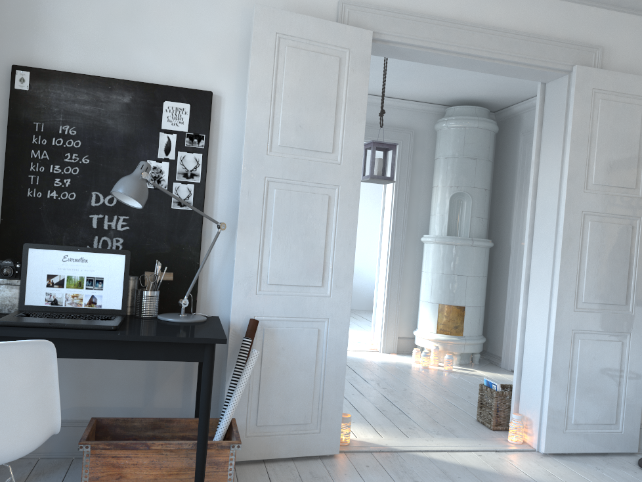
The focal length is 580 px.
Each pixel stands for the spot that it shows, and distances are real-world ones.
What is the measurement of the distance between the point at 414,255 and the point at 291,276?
3.73 m

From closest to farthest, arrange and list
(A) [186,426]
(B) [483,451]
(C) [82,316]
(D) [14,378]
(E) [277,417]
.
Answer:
(D) [14,378] → (C) [82,316] → (A) [186,426] → (E) [277,417] → (B) [483,451]

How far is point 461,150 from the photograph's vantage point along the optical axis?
241 inches

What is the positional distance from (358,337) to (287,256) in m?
4.57

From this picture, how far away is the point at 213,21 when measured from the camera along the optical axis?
3.07 metres

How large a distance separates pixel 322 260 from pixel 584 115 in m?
1.82

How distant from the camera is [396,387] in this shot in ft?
16.2

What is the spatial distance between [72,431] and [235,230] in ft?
4.28

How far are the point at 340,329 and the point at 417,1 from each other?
6.23 feet

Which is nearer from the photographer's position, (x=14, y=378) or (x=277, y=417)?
(x=14, y=378)

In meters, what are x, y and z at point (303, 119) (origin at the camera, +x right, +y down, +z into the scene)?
(-0.09, -0.64, 3.06)

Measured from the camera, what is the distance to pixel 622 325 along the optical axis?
3566mm

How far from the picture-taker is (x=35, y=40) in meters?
2.88

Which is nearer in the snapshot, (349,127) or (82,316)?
(82,316)

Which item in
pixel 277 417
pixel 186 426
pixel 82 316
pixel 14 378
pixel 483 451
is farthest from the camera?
pixel 483 451

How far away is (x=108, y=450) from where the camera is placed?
241 centimetres

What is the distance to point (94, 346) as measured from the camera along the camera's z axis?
2280 millimetres

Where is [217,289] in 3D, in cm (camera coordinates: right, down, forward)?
(-55, 26, 310)

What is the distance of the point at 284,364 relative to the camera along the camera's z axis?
120 inches

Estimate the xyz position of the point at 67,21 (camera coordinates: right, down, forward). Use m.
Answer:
(-1.26, -1.09, 2.92)

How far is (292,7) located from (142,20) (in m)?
0.79

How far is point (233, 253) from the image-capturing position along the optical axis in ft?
10.2

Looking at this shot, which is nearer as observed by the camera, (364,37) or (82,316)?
(82,316)
